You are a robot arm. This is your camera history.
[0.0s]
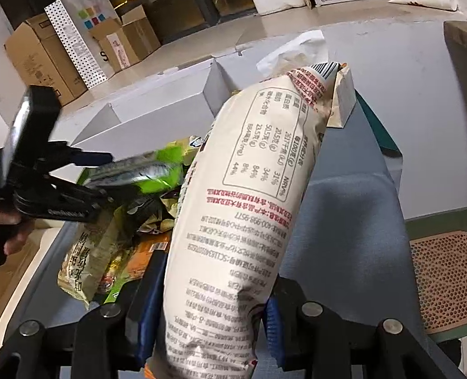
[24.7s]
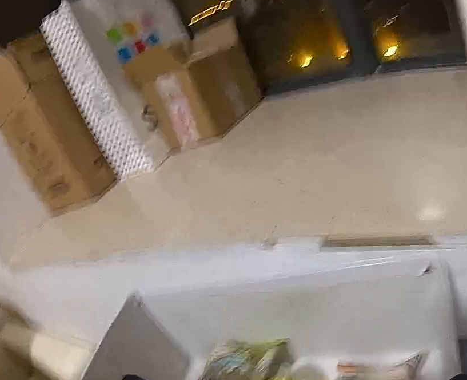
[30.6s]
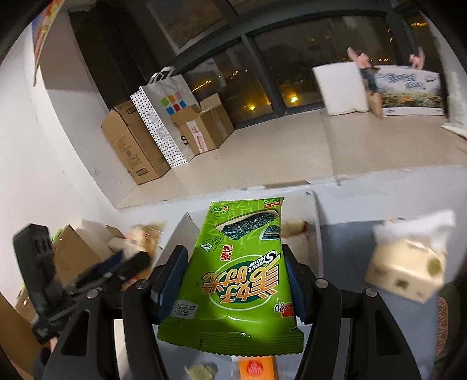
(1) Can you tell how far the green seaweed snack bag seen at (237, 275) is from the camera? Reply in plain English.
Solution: Looks like 10.0 centimetres.
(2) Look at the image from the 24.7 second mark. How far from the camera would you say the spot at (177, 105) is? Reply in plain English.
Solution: Close to 65.4 centimetres.
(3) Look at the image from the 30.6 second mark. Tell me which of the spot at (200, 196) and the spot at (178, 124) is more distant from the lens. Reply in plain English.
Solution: The spot at (178, 124), it's more distant.
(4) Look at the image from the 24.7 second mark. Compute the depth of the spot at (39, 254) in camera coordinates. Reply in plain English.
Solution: Approximately 61.6 centimetres.
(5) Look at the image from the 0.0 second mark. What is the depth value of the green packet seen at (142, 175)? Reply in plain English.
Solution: Somewhere near 29.4 centimetres.
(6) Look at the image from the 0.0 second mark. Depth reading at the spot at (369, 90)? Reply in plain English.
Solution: Estimated at 51.9 centimetres.
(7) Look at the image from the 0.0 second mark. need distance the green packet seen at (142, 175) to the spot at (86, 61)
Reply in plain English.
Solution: Roughly 83.7 centimetres.
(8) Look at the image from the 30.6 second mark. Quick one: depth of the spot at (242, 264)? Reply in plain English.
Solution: About 10.6 centimetres from the camera.
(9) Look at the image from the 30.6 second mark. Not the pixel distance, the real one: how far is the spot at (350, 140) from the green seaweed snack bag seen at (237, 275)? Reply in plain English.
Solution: Roughly 41.2 centimetres.
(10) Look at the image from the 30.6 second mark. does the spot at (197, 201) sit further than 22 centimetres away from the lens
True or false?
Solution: True
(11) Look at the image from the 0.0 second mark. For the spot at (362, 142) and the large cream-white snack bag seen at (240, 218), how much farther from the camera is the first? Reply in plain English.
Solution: It's 28.6 centimetres farther away.
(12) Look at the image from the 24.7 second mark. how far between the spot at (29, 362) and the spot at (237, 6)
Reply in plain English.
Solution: Just about 111.5 centimetres.
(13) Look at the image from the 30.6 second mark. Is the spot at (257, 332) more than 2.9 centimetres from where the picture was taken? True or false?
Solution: True
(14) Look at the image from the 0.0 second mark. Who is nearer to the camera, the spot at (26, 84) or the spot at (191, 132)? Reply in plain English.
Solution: The spot at (191, 132) is nearer.
